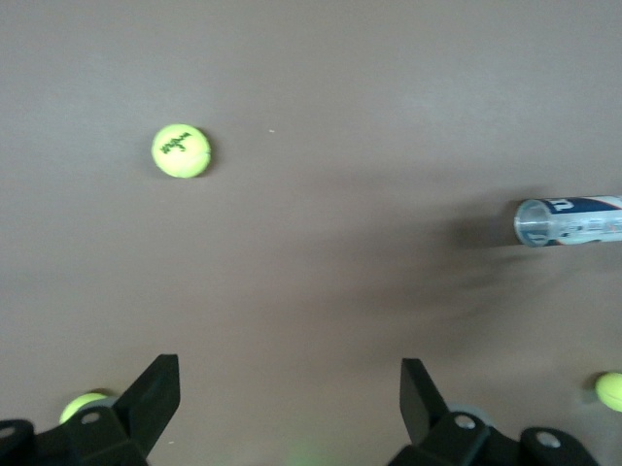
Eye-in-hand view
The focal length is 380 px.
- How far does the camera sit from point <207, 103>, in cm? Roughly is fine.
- around 51 cm
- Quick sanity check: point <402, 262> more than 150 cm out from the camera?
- no
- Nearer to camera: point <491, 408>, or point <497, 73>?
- point <497, 73>
